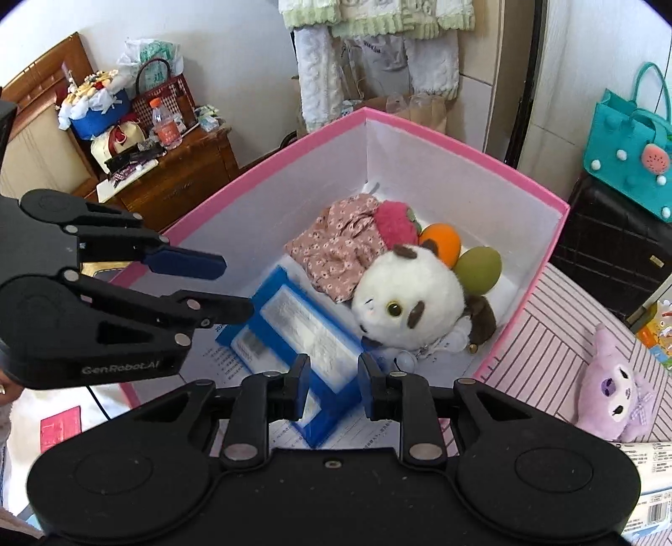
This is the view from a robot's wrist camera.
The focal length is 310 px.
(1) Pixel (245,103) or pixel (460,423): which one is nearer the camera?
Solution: pixel (460,423)
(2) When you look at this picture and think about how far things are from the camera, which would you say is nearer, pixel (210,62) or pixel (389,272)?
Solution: pixel (389,272)
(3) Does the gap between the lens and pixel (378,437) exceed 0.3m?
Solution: No
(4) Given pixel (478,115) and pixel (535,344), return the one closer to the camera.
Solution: pixel (535,344)
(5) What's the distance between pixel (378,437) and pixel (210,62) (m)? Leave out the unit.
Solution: 1.336
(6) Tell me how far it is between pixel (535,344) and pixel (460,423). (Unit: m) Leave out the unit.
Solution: 0.213
